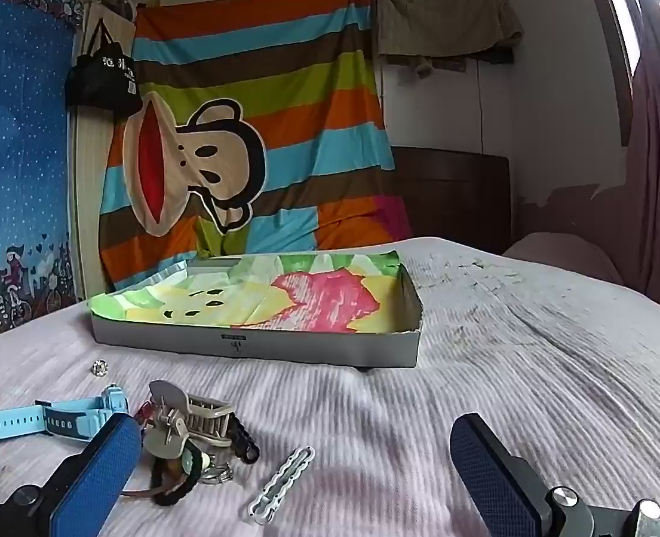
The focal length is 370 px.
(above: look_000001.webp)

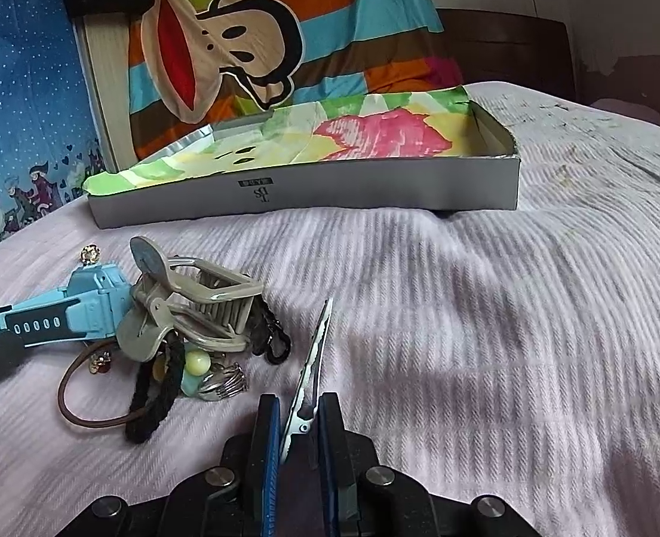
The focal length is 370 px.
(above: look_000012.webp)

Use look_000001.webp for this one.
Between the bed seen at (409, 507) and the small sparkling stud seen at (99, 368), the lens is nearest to the bed.
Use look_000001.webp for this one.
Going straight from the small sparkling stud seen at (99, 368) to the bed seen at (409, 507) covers 280 mm.
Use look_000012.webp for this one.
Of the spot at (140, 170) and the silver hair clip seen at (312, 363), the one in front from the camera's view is the silver hair clip seen at (312, 363).
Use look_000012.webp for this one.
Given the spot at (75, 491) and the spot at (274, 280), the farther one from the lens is the spot at (274, 280).
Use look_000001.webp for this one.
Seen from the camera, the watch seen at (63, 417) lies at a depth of 182 mm.
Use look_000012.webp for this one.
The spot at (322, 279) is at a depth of 166 mm.
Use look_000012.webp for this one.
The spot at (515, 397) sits 97 mm from the camera.
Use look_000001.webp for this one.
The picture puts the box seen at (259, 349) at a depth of 313 mm.
